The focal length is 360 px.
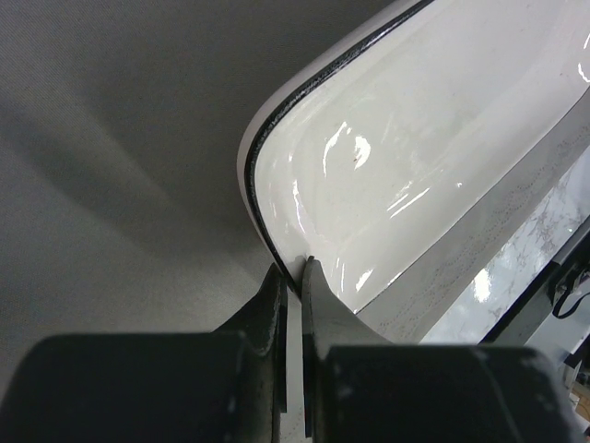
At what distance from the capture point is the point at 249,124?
138 millimetres

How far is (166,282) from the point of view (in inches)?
5.78

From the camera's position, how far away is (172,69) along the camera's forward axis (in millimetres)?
115

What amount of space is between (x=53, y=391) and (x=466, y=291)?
36.8 cm

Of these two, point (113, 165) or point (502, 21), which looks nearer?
point (113, 165)

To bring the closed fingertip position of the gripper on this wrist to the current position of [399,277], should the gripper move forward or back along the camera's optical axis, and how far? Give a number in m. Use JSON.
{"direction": "forward", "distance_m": 0.091}

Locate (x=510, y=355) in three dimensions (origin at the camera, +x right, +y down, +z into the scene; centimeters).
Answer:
(1.9, 1.2, 3.2)

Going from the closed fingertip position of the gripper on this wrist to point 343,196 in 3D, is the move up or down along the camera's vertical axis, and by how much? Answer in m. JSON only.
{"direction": "up", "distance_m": 0.031}

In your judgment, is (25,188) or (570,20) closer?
(25,188)

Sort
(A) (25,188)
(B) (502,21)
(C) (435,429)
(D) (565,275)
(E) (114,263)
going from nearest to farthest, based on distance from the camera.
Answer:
(C) (435,429)
(A) (25,188)
(E) (114,263)
(B) (502,21)
(D) (565,275)

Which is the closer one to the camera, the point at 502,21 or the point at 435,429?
the point at 435,429

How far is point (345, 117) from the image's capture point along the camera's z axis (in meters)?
0.149

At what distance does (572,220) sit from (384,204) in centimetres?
39.9

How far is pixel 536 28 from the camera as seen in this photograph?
0.204 meters

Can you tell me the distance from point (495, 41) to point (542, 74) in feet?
0.219

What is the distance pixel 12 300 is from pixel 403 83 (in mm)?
170

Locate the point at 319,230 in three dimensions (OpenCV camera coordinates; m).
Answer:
(0.009, 0.003, 0.166)

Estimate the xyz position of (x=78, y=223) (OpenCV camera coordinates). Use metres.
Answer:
(-0.073, 0.000, 0.118)

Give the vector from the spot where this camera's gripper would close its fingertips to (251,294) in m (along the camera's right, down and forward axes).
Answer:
(-0.022, 0.016, 0.027)

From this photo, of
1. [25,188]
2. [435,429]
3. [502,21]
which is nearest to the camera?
[435,429]

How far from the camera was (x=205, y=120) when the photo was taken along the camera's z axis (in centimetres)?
12.8

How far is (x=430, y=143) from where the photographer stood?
0.190 m

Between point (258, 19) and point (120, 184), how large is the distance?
0.240 feet

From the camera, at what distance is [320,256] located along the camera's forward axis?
6.75 inches

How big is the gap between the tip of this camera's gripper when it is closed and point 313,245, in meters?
0.019

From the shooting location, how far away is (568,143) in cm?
31.1

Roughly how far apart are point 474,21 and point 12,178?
199 millimetres
